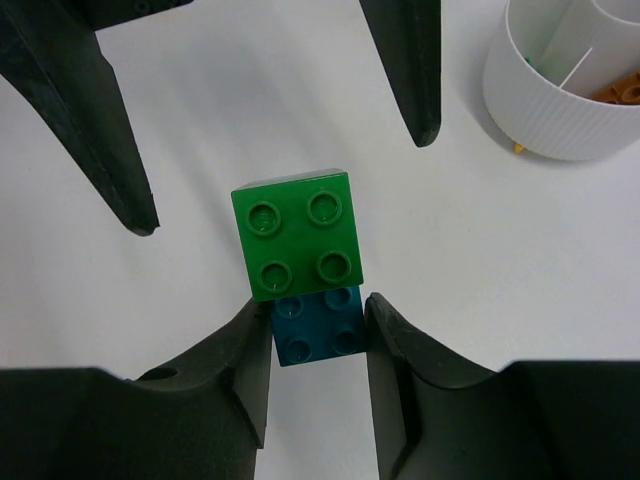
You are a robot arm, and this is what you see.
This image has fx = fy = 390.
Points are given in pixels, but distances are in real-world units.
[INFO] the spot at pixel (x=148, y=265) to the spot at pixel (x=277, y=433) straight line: 184 millimeters
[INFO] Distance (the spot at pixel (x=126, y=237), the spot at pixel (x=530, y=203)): 364 millimeters
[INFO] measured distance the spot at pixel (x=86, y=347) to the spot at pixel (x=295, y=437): 196 millimeters
